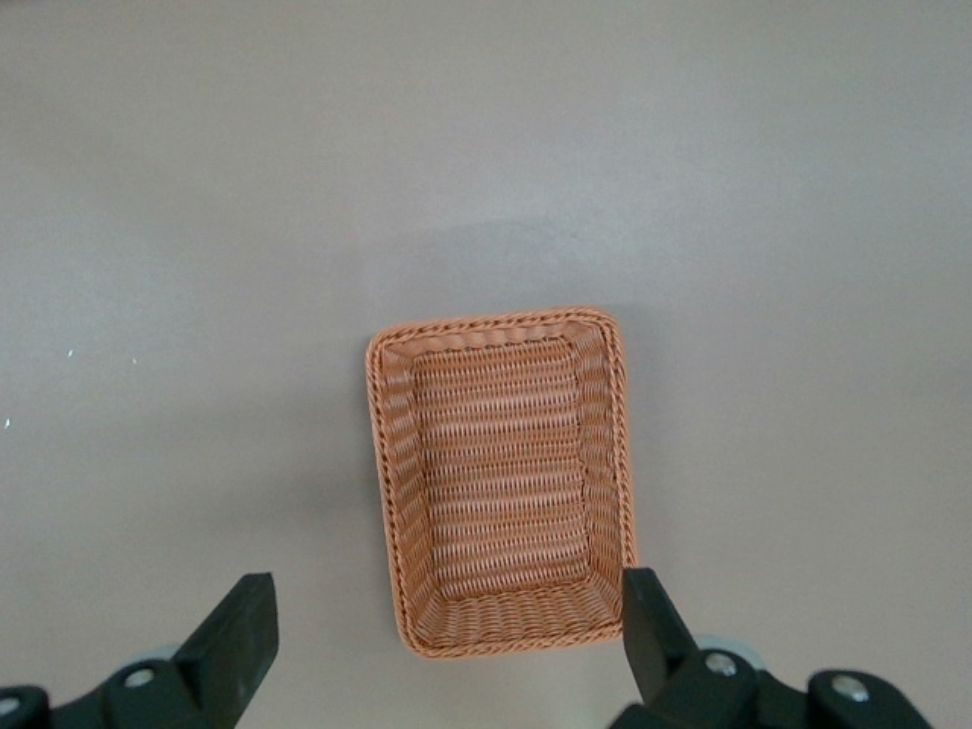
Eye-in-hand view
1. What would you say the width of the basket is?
~24 cm
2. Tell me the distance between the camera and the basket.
~62 cm
